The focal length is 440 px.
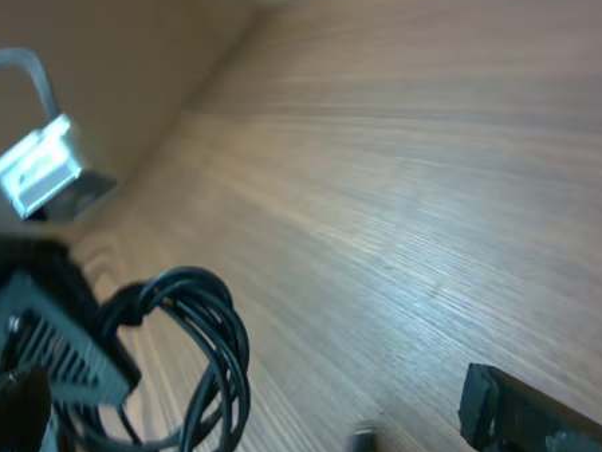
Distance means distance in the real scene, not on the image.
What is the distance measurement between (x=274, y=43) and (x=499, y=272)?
60.7 cm

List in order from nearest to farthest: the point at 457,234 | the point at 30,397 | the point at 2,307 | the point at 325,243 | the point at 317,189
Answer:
1. the point at 30,397
2. the point at 2,307
3. the point at 457,234
4. the point at 325,243
5. the point at 317,189

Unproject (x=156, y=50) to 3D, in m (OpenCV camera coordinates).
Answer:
(-0.284, -0.343, 0.825)

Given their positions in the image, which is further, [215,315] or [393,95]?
[393,95]

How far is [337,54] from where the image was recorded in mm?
588

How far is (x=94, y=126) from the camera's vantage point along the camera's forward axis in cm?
80.1

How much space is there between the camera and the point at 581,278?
261 mm

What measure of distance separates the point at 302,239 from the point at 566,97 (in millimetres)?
240

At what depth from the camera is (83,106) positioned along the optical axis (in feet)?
2.564

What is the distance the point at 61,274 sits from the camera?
0.691 ft

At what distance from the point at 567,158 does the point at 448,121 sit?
11.1 cm

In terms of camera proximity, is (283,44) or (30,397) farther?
(283,44)

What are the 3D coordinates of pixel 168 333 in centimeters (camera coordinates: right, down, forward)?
(-15.2, 12.3, 48.5)

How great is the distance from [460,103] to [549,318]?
0.209 metres

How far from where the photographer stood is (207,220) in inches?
22.40

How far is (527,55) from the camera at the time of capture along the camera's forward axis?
1.237ft

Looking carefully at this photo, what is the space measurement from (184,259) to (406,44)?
0.369 m

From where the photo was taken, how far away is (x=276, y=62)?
2.309 ft

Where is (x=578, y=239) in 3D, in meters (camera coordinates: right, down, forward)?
(0.165, 0.008, 0.274)

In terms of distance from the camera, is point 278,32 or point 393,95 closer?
point 393,95

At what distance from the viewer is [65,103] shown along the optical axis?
76.3cm

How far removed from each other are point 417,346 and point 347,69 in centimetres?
37.5

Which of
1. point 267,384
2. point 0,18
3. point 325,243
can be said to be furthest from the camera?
point 0,18
